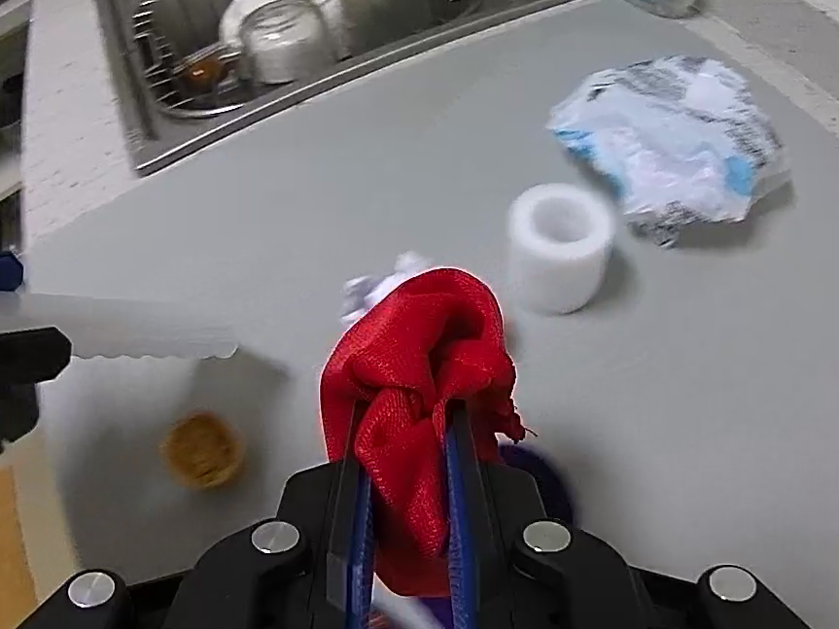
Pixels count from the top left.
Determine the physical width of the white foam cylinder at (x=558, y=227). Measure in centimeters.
4.2

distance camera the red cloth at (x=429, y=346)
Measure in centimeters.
11.5

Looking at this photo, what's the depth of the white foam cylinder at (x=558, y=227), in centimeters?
24.9

